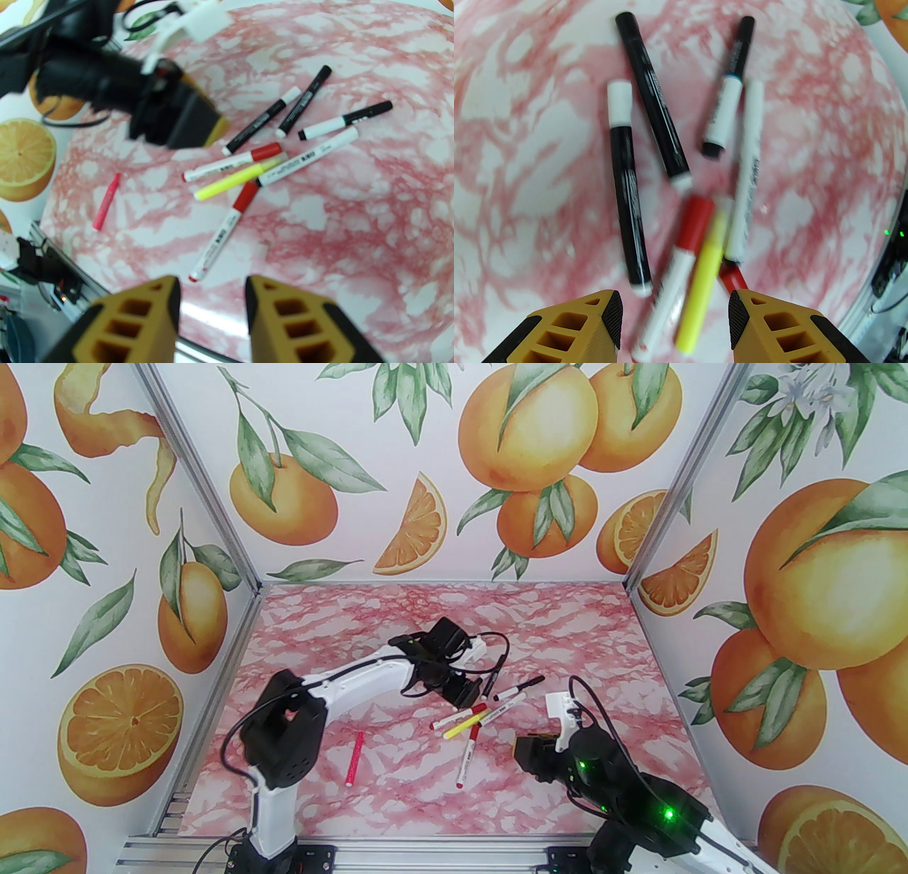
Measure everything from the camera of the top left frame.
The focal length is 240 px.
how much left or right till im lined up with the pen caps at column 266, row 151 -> 6.5cm right
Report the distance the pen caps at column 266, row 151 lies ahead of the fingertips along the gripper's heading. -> 21.6cm
